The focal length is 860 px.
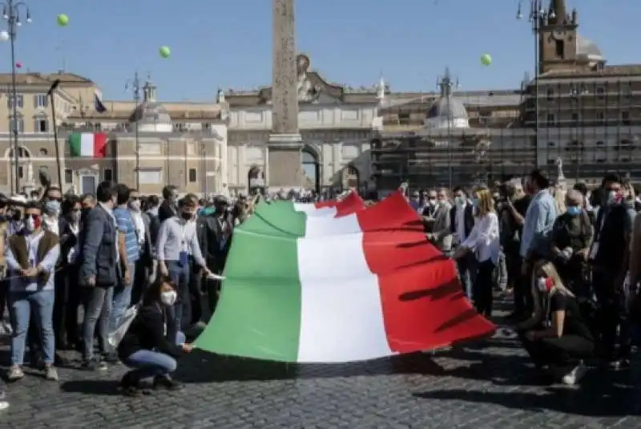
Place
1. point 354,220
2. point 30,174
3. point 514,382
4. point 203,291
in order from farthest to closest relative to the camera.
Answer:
point 30,174 > point 203,291 > point 354,220 > point 514,382

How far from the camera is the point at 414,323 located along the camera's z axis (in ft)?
26.5

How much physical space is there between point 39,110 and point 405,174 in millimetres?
34232

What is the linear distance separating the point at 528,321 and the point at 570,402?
3.34 feet

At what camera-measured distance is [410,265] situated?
886 cm

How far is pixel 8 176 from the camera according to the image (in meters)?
72.1

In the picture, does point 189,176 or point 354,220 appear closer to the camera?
point 354,220

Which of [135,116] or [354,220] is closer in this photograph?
[354,220]

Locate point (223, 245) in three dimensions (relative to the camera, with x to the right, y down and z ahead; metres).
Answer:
(-1.39, 0.45, 12.27)

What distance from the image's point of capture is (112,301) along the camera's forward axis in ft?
29.1

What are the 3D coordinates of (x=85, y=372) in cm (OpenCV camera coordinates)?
(-221, 149, 808)

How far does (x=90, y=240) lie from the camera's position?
8094mm

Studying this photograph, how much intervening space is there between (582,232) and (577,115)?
59.4m

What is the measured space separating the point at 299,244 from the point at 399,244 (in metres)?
1.18

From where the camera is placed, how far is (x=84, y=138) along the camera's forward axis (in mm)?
72438

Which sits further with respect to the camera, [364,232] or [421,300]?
[364,232]

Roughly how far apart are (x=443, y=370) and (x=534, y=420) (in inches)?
68.3

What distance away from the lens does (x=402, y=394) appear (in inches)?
277

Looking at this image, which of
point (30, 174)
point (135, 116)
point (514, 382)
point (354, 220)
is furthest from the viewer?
point (135, 116)

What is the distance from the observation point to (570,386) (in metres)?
7.21

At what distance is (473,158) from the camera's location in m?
66.9

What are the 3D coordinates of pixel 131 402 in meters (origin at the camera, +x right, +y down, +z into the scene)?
(-1.53, 1.52, 6.94)

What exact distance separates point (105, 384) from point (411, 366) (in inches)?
110
